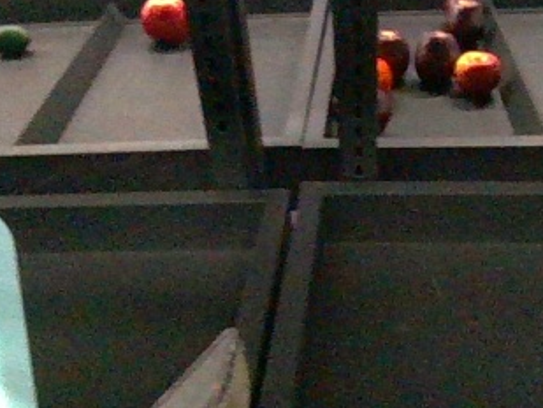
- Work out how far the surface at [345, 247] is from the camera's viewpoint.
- It's 80.8 centimeters away.
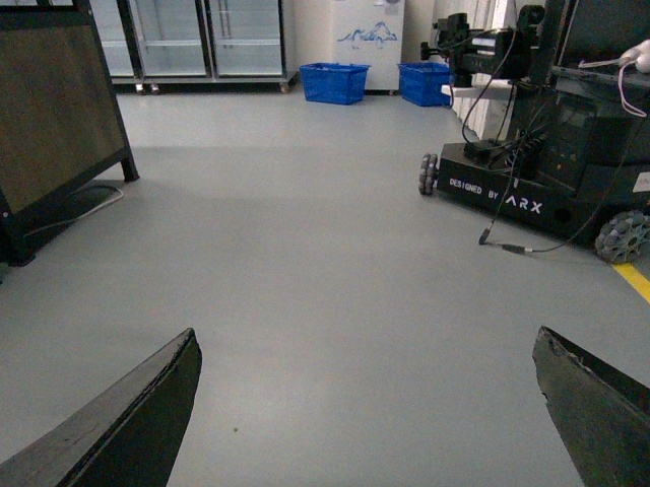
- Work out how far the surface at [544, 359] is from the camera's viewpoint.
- It's 9.3 centimeters away.
